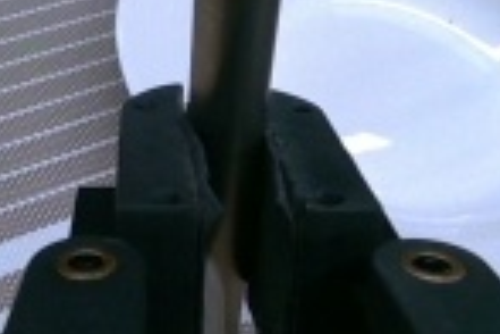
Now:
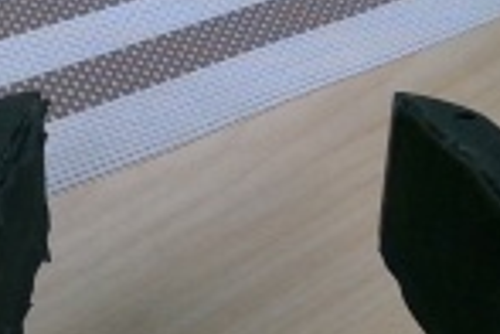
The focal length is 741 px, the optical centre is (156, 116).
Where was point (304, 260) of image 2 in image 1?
out of view
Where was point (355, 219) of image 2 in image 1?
out of view
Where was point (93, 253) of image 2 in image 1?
out of view
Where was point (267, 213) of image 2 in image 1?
out of view
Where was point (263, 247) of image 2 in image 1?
out of view
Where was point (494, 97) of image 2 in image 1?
out of view
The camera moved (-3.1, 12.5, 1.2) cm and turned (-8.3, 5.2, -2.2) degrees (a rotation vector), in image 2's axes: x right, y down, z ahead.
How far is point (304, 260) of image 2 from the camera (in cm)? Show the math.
Match in image 1: out of view, so can't triangulate
Depth by eye ≈ 14.4 cm
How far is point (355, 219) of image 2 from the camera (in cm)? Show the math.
Match in image 1: out of view, so can't triangulate
Depth by eye ≈ 15.1 cm
